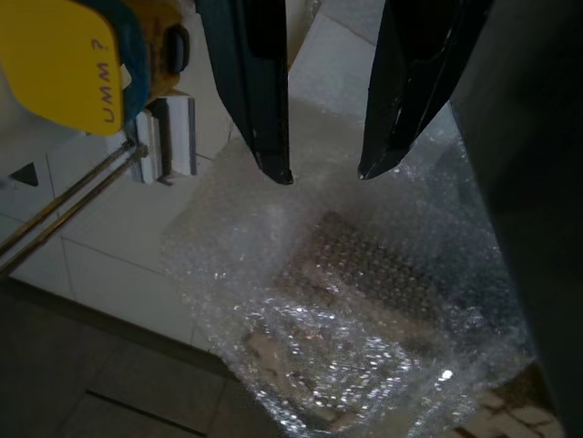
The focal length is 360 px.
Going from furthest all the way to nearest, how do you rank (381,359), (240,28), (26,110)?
1. (26,110)
2. (381,359)
3. (240,28)

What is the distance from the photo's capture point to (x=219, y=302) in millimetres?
377

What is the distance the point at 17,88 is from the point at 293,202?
1.883 feet

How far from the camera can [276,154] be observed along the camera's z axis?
93mm

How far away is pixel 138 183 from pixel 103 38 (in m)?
0.51

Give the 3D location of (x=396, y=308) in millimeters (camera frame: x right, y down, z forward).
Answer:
(103, 81, 353)

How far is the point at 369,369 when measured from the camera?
0.38m

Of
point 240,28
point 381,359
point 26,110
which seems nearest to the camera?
point 240,28

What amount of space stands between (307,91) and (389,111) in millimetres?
401

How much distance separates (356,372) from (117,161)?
73.2 centimetres

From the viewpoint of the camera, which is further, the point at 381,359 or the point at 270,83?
the point at 381,359

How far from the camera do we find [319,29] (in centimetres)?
43.6

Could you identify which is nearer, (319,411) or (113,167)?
(319,411)

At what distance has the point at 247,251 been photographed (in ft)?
1.29

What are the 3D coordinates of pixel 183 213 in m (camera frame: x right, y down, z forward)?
(-0.129, -0.016, 0.426)

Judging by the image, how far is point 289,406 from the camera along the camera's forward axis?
0.39 meters

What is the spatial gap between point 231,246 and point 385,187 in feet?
0.59

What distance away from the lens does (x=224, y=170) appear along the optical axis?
0.45 metres

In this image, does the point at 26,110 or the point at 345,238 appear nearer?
the point at 345,238

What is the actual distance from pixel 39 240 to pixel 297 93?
507 millimetres

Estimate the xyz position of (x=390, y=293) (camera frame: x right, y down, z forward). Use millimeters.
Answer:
(97, 66, 356)

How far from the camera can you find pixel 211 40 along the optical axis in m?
0.07

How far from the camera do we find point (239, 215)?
0.42 metres
